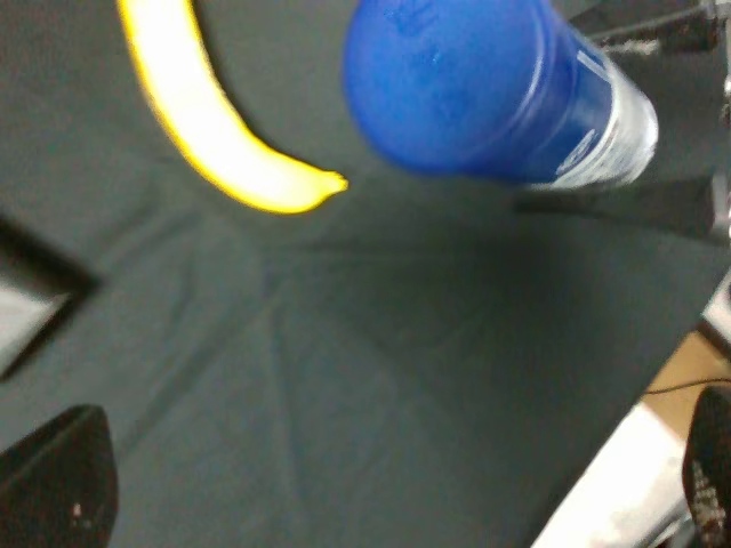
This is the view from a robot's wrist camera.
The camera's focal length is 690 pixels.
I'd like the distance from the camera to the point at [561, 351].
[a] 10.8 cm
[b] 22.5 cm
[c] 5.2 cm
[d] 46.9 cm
d

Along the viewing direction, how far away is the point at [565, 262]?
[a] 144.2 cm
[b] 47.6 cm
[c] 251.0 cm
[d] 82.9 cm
b

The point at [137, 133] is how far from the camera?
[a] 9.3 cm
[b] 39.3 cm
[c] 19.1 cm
b

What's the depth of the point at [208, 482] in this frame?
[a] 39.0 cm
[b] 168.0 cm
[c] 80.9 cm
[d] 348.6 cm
a

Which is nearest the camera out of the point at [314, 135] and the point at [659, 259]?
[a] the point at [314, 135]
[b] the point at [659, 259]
a

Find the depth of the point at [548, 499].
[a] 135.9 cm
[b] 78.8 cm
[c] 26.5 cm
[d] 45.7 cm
d

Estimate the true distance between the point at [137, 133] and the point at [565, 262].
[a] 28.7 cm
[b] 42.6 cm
a

